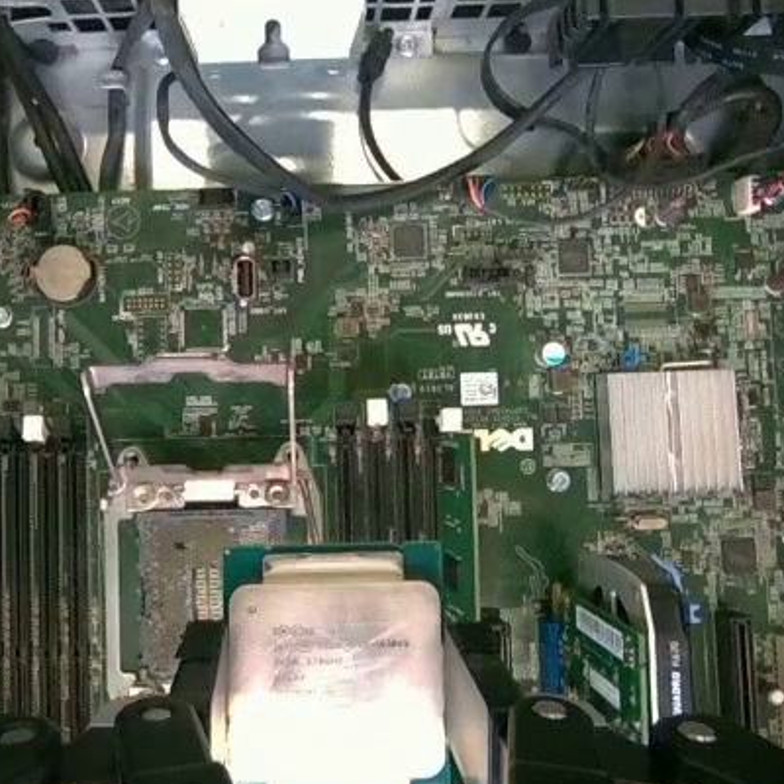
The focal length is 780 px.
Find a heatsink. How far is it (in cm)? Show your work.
Position in the image: (669, 420)
Endpoints: (603, 436), (740, 429)
Apparent size = √((740 − 603)² + (436 − 429)²) = 137 px
Actual size ≈ 4.4 cm
Depth = focal length × actual size ÷ apparent size = 780 × 4.4 ÷ 137 = 25.1 cm
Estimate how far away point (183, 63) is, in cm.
21.2
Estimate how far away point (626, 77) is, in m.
0.281
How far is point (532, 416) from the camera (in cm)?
27.1
